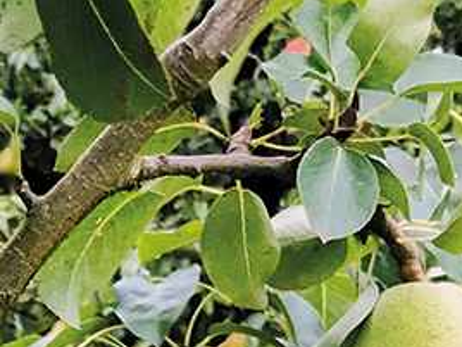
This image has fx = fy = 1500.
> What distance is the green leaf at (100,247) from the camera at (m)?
Around 0.552m
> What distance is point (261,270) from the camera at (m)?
Around 0.528m
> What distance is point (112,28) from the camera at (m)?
Around 0.405m
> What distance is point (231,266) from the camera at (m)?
Around 0.529m
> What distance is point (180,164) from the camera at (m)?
Around 0.473m
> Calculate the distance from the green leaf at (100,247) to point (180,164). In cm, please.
Around 9.1cm
